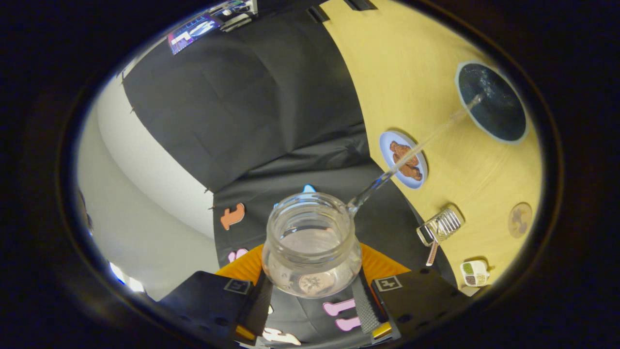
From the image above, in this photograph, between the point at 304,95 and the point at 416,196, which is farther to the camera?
the point at 304,95

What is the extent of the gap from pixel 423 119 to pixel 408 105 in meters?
0.052

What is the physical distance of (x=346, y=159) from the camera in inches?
35.17

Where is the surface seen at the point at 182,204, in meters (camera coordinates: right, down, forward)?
(-2.048, 0.428, 1.791)

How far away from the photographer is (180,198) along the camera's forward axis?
5.512 feet

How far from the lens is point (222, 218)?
3.945 ft

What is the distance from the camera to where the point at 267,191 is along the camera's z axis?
3.534 ft

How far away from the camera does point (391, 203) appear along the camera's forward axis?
662 millimetres

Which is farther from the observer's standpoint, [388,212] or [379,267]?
[388,212]

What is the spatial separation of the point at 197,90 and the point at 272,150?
83.5 centimetres

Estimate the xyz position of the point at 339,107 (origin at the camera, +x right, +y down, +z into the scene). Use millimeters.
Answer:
(167, -557, 941)

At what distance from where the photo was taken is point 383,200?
68.5 cm

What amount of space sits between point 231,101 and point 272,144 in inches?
19.35

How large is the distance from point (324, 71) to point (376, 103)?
1.970 ft

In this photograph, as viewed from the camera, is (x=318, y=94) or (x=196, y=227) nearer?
(x=318, y=94)

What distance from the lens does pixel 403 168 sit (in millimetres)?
440

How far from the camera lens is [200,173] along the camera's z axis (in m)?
1.335

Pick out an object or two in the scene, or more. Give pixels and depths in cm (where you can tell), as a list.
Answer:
- small white dish (475, 273)
- blue plate (387, 149): 48.1 cm
- bottle (312, 242)
- coaster (520, 219)
- thin clear stream (426, 140)
- yellow table (436, 58)
